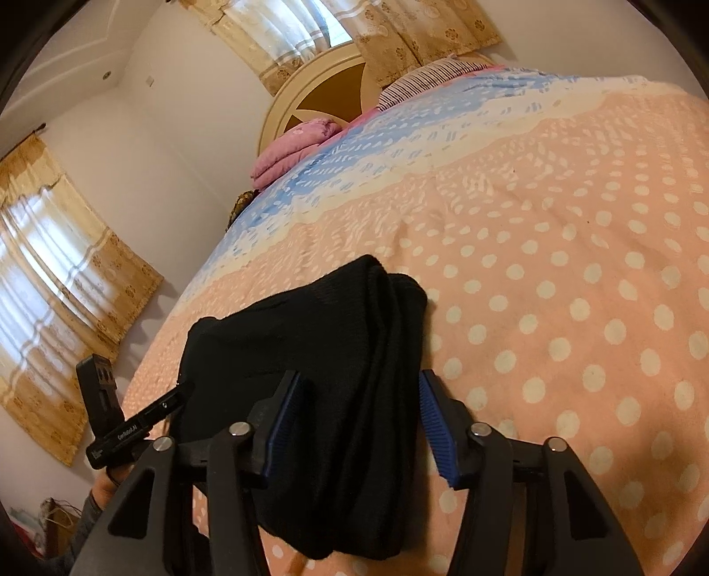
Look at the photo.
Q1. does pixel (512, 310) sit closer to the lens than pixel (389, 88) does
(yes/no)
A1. Yes.

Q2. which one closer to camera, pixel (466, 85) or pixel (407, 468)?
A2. Pixel (407, 468).

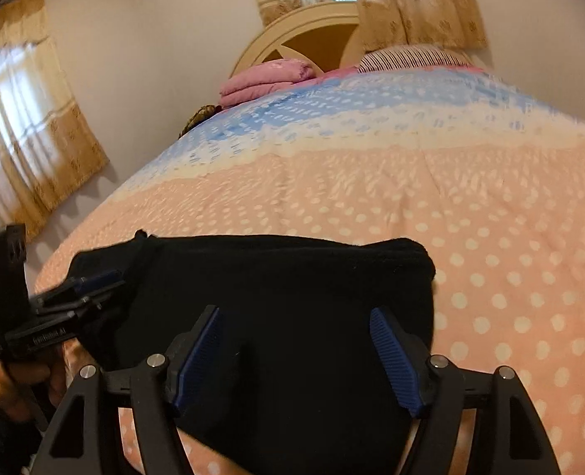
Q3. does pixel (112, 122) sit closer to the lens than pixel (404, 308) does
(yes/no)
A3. No.

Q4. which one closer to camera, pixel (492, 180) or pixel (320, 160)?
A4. Pixel (492, 180).

